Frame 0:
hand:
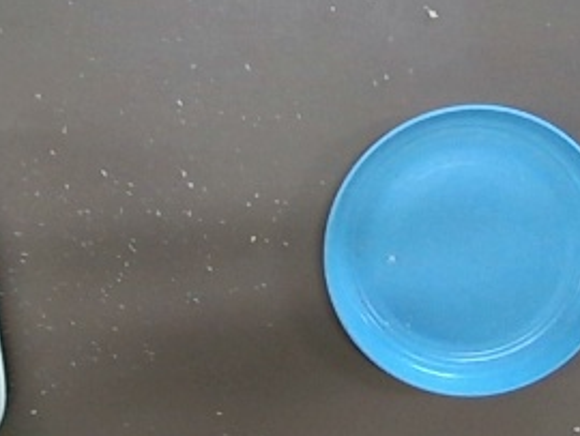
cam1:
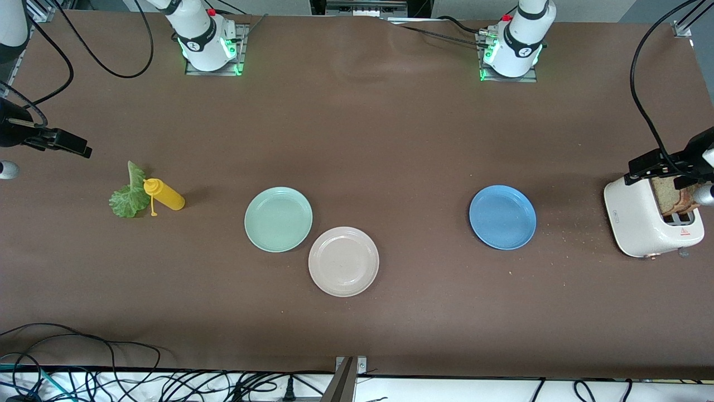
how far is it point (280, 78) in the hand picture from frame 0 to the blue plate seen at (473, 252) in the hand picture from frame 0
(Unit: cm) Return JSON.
{"estimate_cm": 17.7}
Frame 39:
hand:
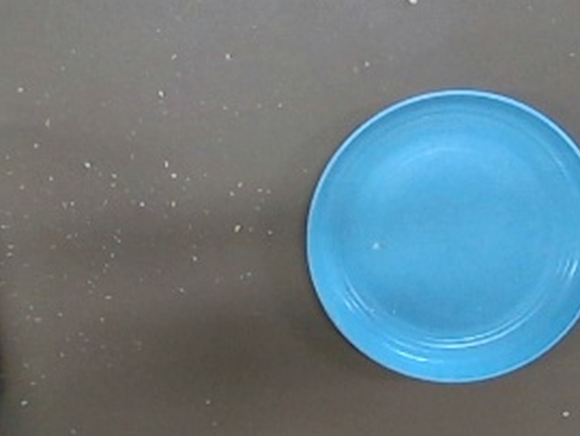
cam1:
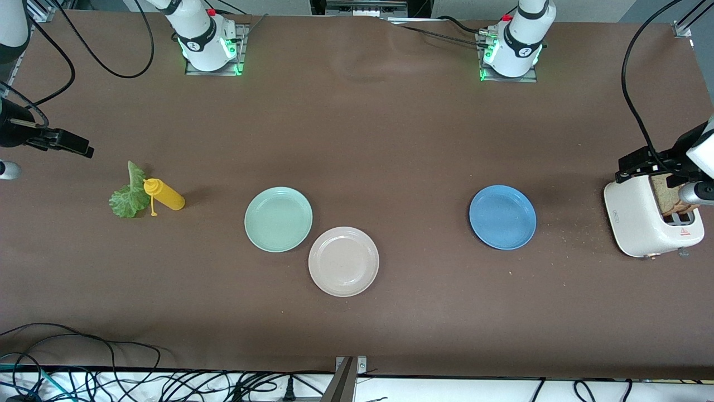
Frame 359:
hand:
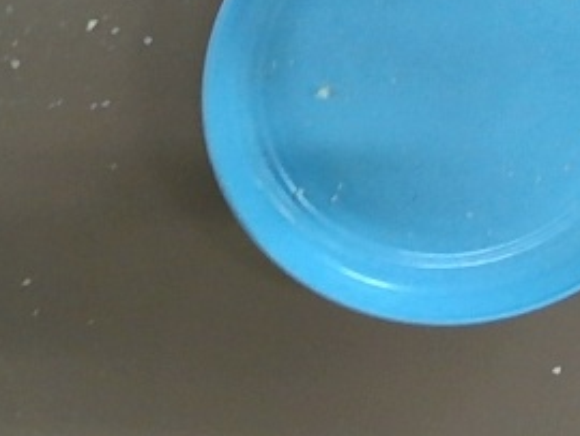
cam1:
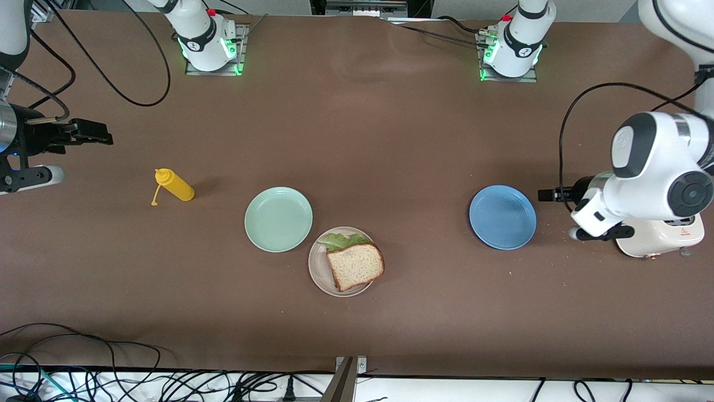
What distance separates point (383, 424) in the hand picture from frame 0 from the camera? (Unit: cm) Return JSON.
{"estimate_cm": 59.7}
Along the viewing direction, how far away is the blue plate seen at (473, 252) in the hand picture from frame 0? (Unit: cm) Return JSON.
{"estimate_cm": 56.9}
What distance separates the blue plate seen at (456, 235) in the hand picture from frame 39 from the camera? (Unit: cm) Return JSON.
{"estimate_cm": 56.8}
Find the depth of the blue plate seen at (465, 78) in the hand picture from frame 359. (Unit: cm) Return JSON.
{"estimate_cm": 33.0}
